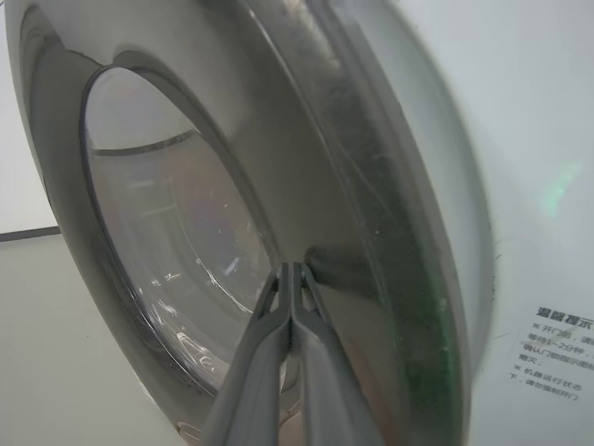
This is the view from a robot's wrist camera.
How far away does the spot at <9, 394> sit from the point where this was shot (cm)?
64.5 centimeters
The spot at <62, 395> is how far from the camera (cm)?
64.6 centimeters
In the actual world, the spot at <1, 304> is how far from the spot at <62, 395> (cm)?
58.9 centimeters
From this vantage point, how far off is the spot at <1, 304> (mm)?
959 millimeters
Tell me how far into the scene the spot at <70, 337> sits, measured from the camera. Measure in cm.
81.0 centimeters
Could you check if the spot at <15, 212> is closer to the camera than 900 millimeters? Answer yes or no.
no
